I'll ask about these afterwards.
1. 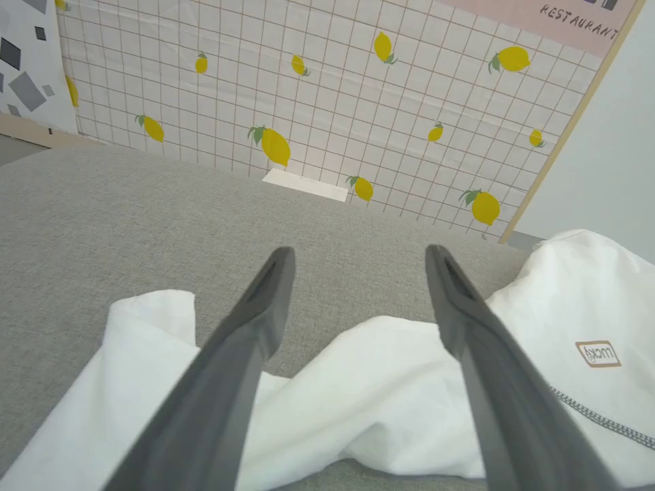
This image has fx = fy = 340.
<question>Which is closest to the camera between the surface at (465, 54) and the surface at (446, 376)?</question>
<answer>The surface at (446, 376)</answer>
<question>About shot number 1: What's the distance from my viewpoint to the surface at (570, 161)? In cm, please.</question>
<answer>Approximately 94.0cm</answer>
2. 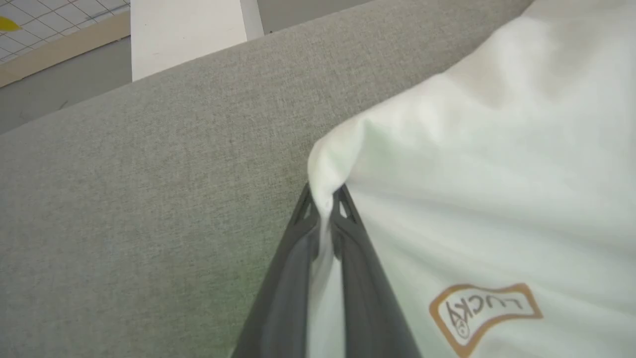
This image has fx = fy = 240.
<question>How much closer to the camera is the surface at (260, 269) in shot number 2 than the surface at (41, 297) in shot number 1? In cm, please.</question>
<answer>9.8cm</answer>
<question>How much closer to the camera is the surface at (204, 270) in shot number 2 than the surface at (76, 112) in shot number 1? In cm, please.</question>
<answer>81.1cm</answer>
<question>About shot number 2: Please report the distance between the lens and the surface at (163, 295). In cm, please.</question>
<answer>Approximately 12.5cm</answer>
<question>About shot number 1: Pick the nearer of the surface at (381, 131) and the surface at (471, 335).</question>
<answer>The surface at (471, 335)</answer>
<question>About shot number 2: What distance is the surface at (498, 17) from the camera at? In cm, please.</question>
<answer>Approximately 14.4cm</answer>
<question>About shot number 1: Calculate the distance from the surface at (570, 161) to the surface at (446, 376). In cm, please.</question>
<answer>Approximately 104.0cm</answer>
